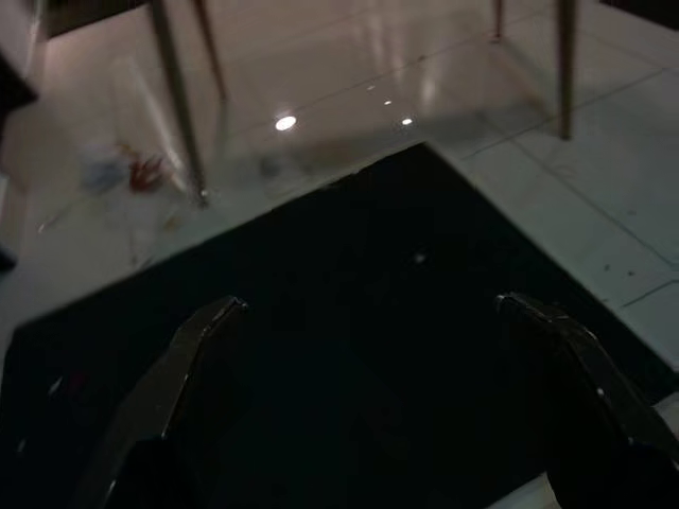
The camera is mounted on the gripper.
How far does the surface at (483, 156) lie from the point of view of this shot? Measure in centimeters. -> The depth is 116.2 cm.
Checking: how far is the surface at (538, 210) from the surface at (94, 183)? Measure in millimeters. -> Roughly 1297 mm.
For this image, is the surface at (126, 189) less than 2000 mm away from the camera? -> Yes.
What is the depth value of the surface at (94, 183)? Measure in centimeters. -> Depth: 136.3 cm.
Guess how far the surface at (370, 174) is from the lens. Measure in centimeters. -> 118.6 cm, roughly.
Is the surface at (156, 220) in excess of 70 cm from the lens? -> Yes.
